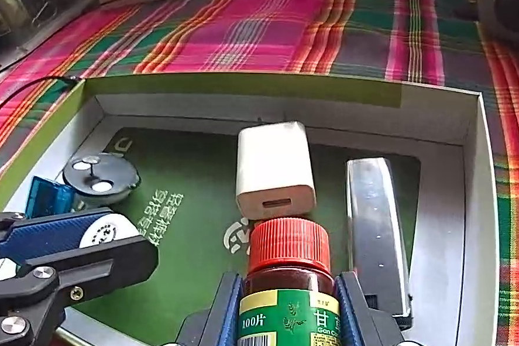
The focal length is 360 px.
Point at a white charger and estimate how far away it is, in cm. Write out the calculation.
Position in the image: (276, 167)
Endpoints: (236, 175), (311, 166)
Size in pixels = √((311 − 236)² + (175 − 166)²) = 76 px
Real size ≈ 3.2 cm
Distance = focal length × real size ÷ size in pixels = 360 × 3.2 ÷ 76 = 15.2 cm
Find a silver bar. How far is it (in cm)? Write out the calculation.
Position in the image: (375, 222)
Endpoints: (349, 247), (402, 241)
Size in pixels = √((402 − 349)² + (247 − 241)²) = 53 px
Real size ≈ 2.1 cm
Distance = focal length × real size ÷ size in pixels = 360 × 2.1 ÷ 53 = 14.3 cm
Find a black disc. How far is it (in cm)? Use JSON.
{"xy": [100, 175], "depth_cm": 17.1}
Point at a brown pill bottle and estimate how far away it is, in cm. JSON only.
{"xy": [291, 328], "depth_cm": 9.2}
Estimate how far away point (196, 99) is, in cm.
19.9
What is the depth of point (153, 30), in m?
0.321
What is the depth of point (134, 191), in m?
0.184
